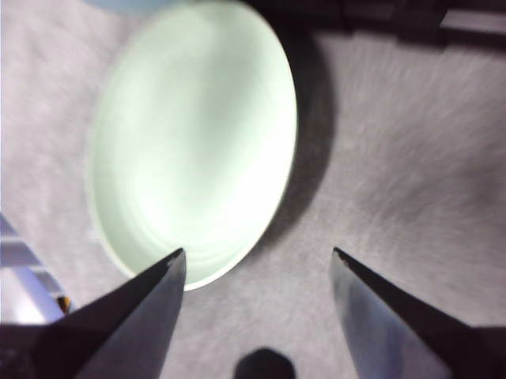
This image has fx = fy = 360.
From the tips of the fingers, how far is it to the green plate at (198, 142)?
Roughly 15.4 cm.
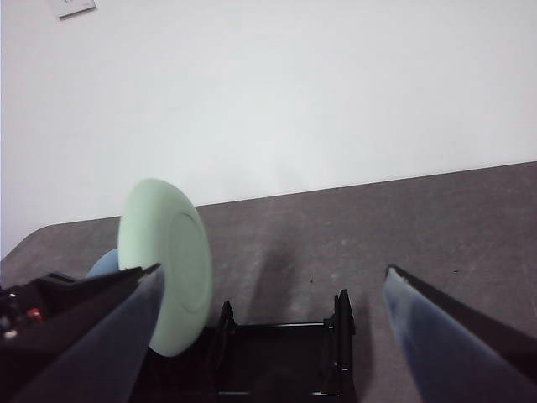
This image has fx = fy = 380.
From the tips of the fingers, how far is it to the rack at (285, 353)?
Roughly 43.8 cm.
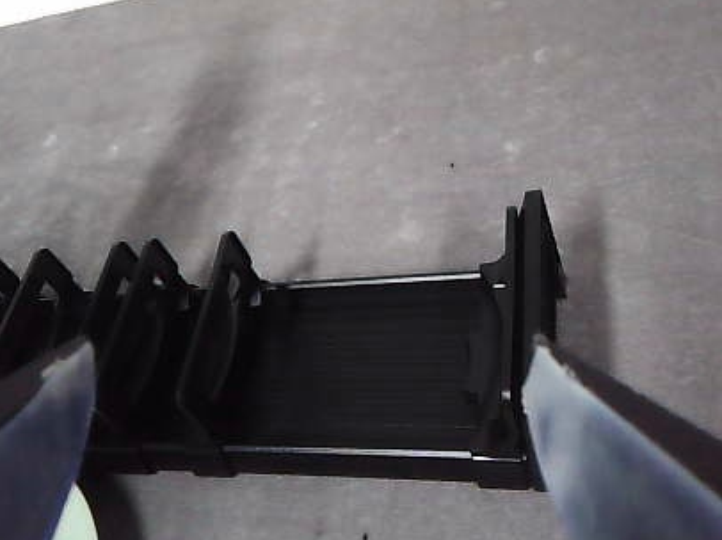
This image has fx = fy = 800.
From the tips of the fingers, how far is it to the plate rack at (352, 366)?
Roughly 32.0 cm.
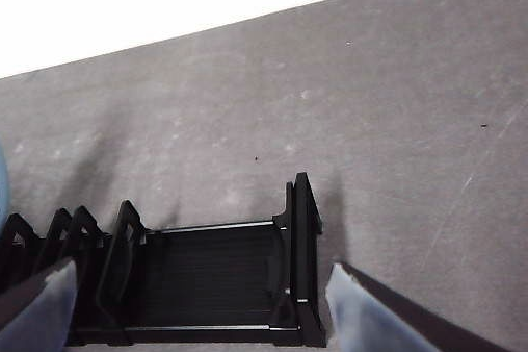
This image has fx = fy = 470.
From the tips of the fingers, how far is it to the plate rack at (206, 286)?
Roughly 31.3 cm.
